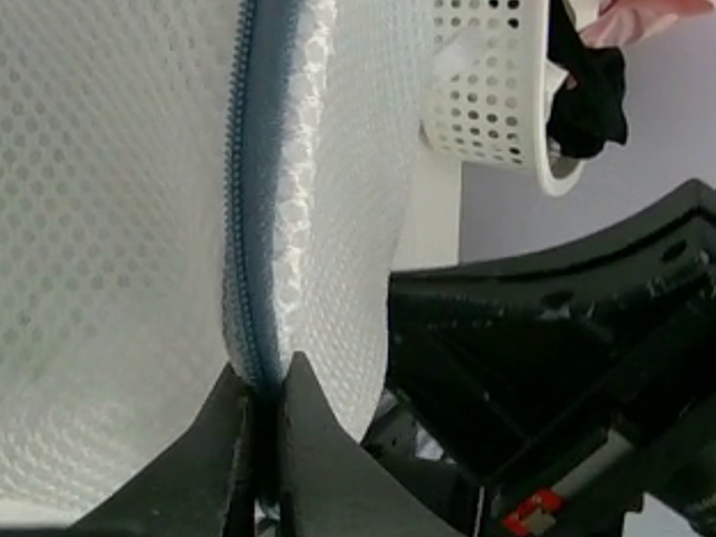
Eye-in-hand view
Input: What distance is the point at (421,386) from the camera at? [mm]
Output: Roughly 282 mm.
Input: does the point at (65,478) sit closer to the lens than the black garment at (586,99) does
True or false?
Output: True.
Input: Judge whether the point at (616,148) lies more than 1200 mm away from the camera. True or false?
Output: False.
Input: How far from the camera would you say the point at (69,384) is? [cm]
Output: About 16.3 cm from the camera.
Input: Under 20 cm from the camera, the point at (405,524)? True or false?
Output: True.
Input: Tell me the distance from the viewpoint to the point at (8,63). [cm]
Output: About 15.7 cm.
